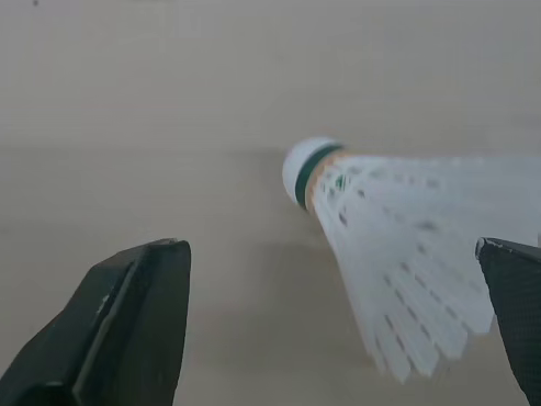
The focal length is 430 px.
what is distance of the spot at pixel x=318, y=165 to the camera
5.7 in
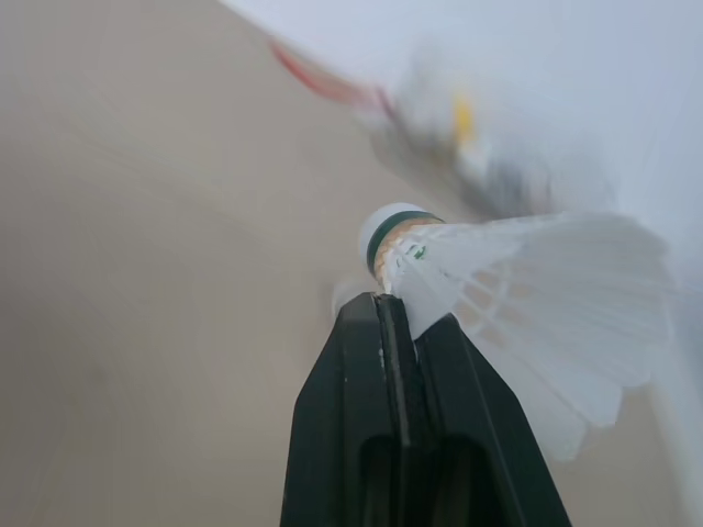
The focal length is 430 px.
what is distance of the spot at pixel x=330, y=370 to the camera
2.6 in
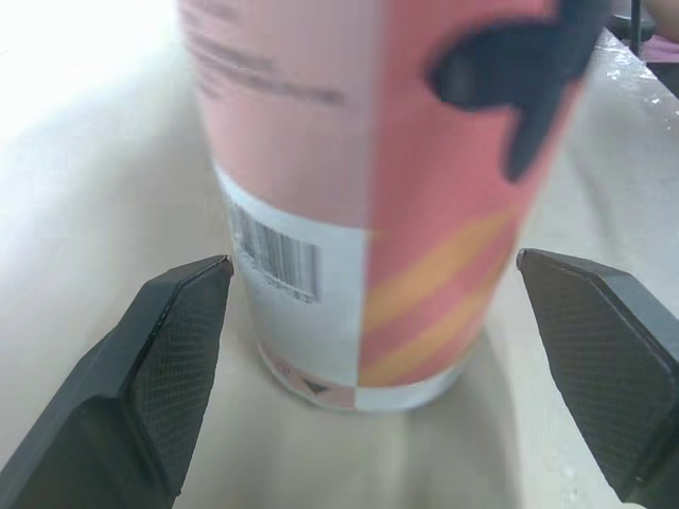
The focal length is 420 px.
what is distance of the spot at pixel x=557, y=344 to the camera
3.2 in
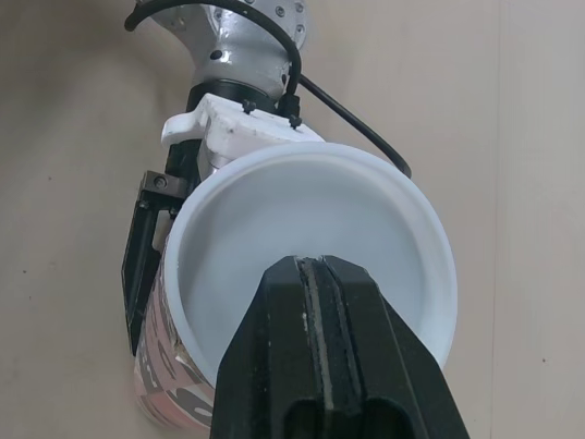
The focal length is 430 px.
what is distance of the spot at pixel x=97, y=166 to the camera
9.0 in
